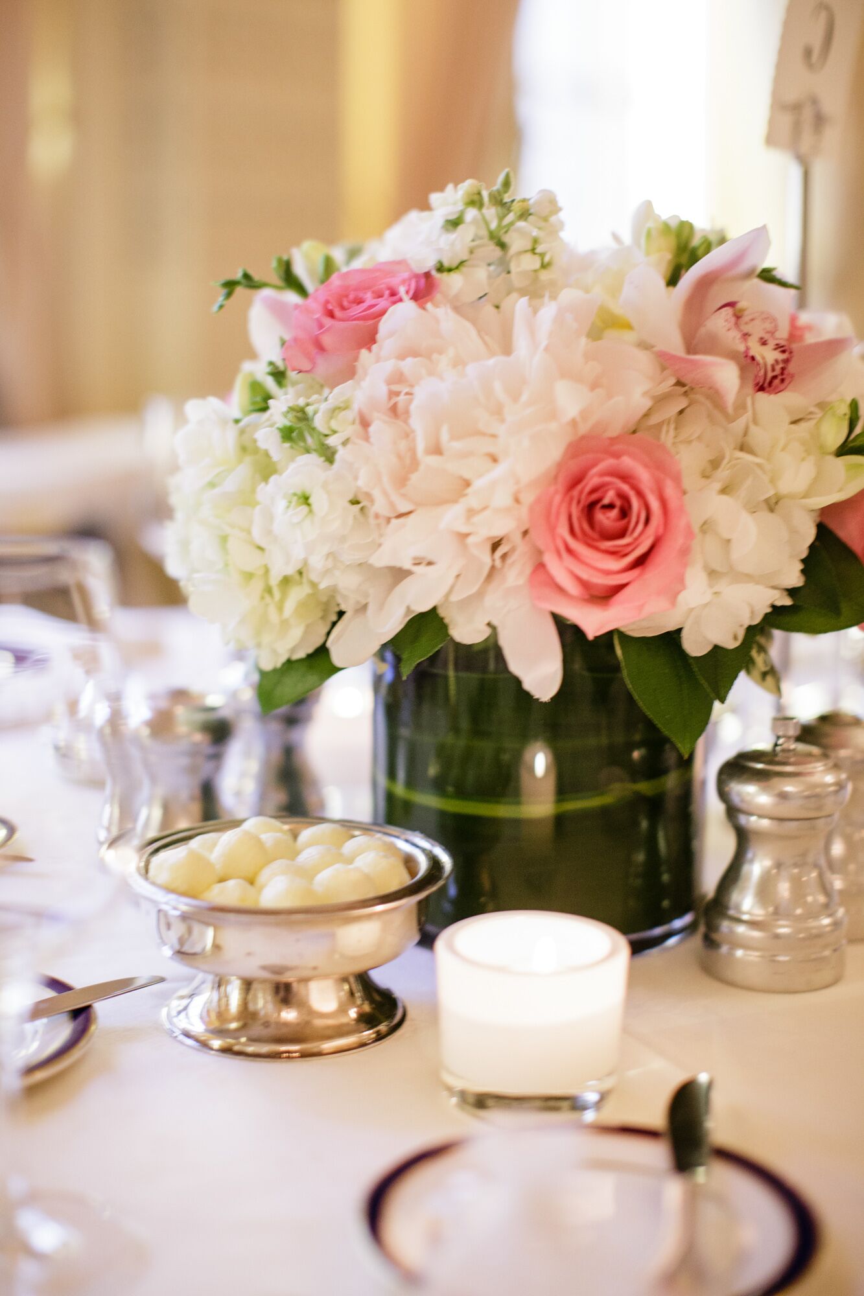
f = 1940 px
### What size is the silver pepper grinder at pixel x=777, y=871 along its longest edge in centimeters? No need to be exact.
11

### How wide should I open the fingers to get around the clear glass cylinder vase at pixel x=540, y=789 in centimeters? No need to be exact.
13

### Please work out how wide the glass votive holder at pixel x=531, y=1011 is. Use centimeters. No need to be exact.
7

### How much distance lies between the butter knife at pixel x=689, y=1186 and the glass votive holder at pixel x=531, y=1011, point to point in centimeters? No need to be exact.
11

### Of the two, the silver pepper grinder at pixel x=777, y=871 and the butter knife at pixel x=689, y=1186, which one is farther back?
silver pepper grinder

